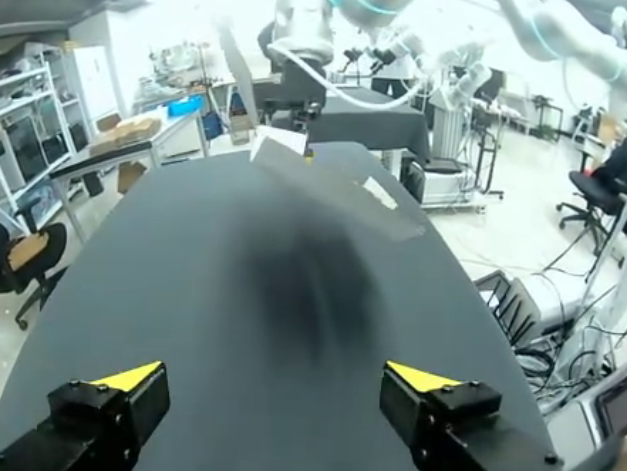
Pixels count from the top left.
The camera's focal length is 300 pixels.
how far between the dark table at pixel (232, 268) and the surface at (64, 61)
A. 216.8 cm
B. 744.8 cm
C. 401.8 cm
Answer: C. 401.8 cm
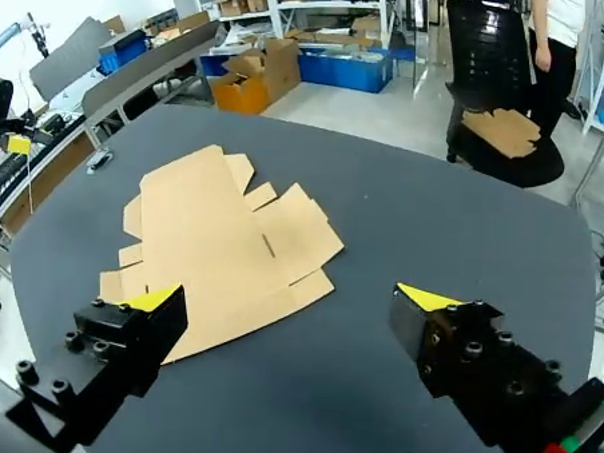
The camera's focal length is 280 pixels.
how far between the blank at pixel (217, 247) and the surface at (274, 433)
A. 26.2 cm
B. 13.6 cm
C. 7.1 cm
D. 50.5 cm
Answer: A. 26.2 cm
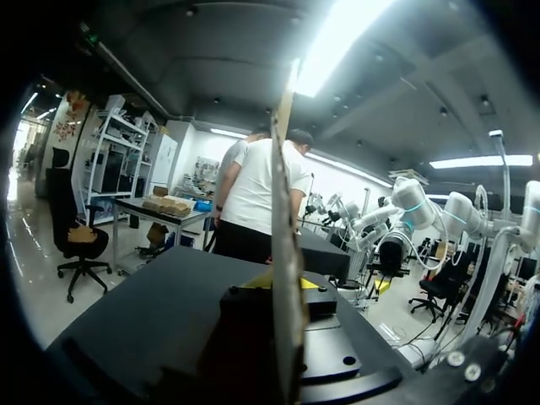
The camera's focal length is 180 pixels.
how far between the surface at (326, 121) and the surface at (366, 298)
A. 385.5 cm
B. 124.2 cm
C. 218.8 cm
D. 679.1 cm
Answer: A. 385.5 cm
